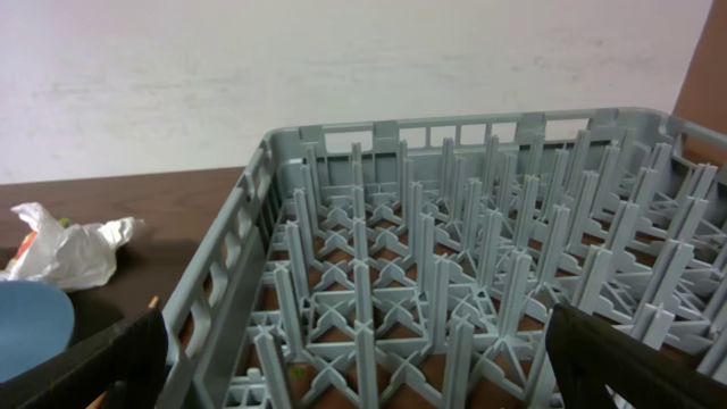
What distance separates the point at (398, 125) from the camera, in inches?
18.4 in

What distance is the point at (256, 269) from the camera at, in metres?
0.338 m

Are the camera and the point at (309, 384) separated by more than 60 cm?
nope

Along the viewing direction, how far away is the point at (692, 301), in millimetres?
295 mm

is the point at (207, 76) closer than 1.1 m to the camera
yep

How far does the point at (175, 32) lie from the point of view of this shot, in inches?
20.4 in

